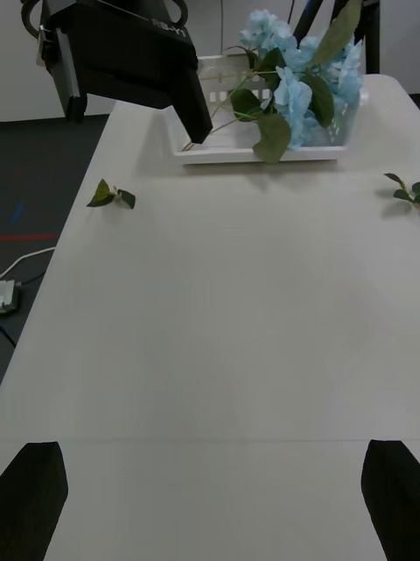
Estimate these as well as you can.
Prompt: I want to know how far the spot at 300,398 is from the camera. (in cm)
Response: Around 39.3 cm.

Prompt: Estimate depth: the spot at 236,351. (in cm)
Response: Roughly 43.6 cm from the viewpoint.

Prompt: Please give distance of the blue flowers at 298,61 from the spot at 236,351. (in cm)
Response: 57.4 cm or so.

